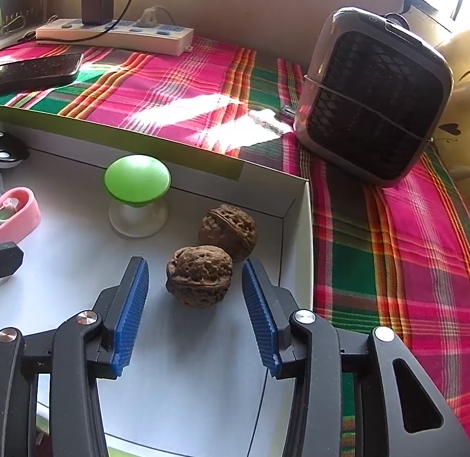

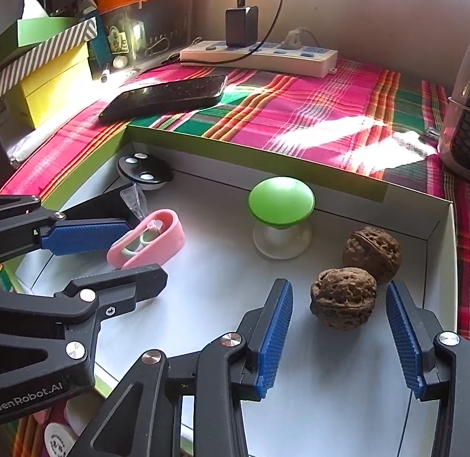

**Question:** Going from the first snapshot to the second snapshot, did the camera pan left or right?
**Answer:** left

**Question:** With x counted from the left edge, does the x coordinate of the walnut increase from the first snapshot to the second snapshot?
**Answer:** yes

